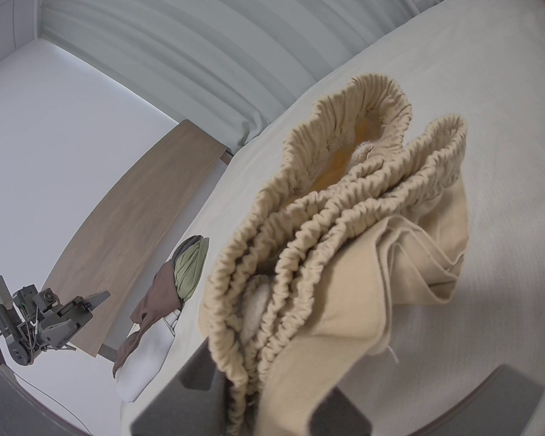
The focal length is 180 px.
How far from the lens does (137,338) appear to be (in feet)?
1.061

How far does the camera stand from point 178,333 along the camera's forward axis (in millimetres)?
294

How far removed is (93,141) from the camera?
763mm

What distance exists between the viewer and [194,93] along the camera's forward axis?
97.0 centimetres

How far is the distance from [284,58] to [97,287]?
143.5 centimetres

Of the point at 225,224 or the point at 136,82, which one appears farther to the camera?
the point at 136,82

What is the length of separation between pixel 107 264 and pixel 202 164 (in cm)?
82.4

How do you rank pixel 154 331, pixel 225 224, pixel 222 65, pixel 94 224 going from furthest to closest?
pixel 222 65
pixel 94 224
pixel 225 224
pixel 154 331

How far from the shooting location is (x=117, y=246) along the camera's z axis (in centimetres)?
70.8

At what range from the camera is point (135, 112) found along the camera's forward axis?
38.48 inches

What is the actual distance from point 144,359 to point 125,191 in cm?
87.6

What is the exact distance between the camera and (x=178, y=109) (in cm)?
105.2

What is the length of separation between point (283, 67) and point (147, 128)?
953mm

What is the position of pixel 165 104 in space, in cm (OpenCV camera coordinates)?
(-72.3, -80.0, 103.1)

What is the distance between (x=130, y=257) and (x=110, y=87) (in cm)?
129.6

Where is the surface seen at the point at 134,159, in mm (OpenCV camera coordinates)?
(-839, -372, 921)

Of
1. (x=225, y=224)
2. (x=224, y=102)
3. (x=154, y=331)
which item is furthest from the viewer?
(x=224, y=102)

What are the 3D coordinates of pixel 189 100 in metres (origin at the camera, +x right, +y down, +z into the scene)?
(-0.517, -0.775, 1.004)

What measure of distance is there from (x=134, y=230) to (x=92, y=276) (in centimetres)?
31.2

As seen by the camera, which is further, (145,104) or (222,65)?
(145,104)

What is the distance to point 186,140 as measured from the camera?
3.664 feet

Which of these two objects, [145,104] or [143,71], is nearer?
[143,71]

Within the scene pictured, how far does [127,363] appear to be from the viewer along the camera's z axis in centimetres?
28.0
